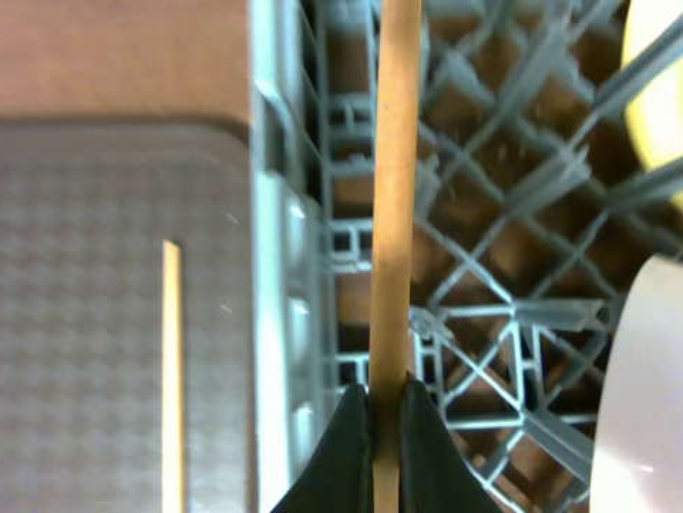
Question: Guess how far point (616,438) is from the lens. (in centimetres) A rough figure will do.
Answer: about 13 centimetres

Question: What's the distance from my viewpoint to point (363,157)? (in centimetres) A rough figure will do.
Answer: about 24 centimetres

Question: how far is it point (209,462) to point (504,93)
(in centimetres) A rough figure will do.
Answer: about 24 centimetres

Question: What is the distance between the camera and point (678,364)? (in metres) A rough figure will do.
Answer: about 0.13 metres

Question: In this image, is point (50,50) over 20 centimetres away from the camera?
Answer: yes

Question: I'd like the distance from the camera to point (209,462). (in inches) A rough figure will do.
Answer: about 10 inches

